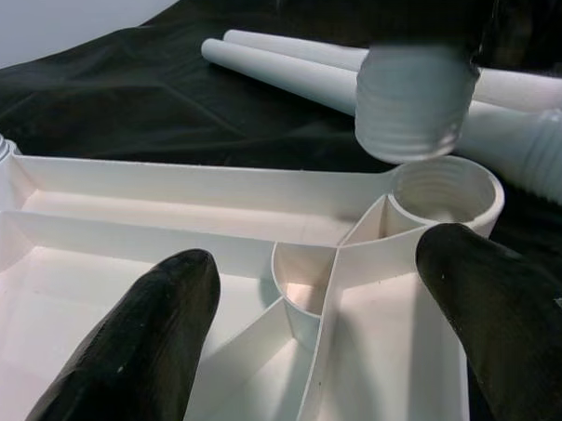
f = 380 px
<question>How far apart, point to point, are the socket at pixel (447, 187) and the spot at pixel (299, 286)? Reply in plain English.</question>
<answer>roughly 8.6 centimeters</answer>
<question>For this photo, is the spot at pixel (66, 66) or the socket at pixel (447, 187) closer to the camera? Reply in plain English.</question>
<answer>The socket at pixel (447, 187) is closer.</answer>
<question>Determine the distance from the spot at pixel (98, 170) to the spot at pixel (89, 361). Reply in plain English.</question>
<answer>It comes to 17.9 centimeters.</answer>
<question>Camera distance of the spot at pixel (98, 170)? Reply in plain English.</question>
<answer>Roughly 21.5 centimeters from the viewpoint.</answer>
<question>Estimate the distance between the camera and the spot at pixel (210, 118). Reply in plain English.</question>
<answer>Around 28.3 centimeters.</answer>
